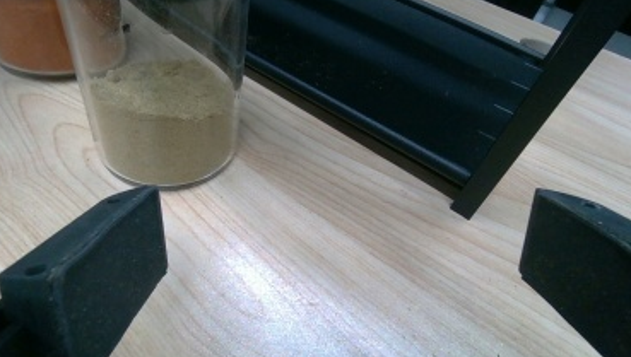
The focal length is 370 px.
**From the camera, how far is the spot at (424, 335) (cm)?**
13.0 cm

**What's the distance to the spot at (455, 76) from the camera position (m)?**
0.227 m

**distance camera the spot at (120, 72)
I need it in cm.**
11.8 cm

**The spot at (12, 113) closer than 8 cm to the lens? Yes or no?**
no

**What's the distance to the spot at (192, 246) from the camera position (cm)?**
13.6 cm

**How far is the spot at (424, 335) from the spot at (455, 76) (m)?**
0.159 m

